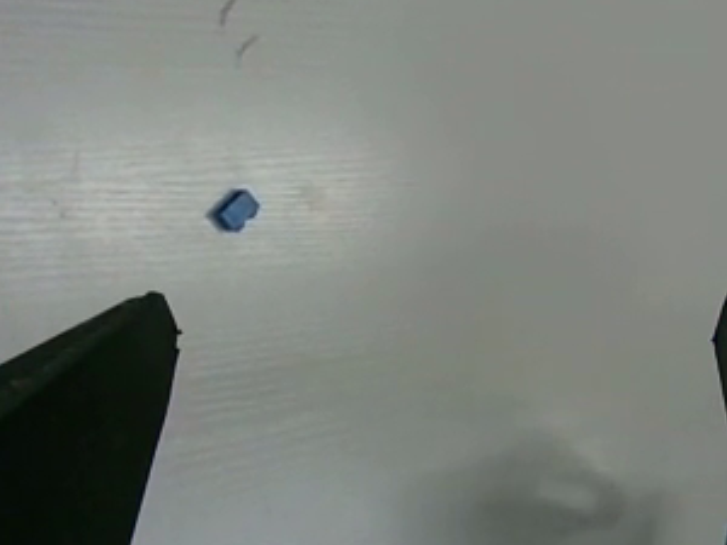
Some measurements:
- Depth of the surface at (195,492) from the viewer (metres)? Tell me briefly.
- The distance from the camera to the surface at (195,492) is 0.404 metres.
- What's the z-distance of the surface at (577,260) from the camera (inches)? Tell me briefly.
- The surface at (577,260) is at a depth of 20.4 inches.
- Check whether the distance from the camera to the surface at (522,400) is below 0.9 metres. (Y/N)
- Y
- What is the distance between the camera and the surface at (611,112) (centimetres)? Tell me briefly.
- From where the picture was taken, the surface at (611,112) is about 52.7 centimetres away.
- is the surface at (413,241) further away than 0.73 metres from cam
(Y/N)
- N
